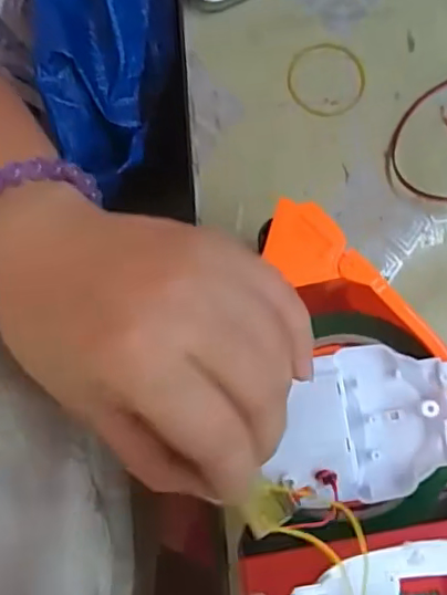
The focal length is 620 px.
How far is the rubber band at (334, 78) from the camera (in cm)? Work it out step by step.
Edges: (285, 79), (366, 79)
Real size ≈ 5.0 cm
Apparent size = 366 − 285 = 81 px
Depth = focal length × real size ÷ apparent size = 620 × 5.0 ÷ 81 = 38.3 cm
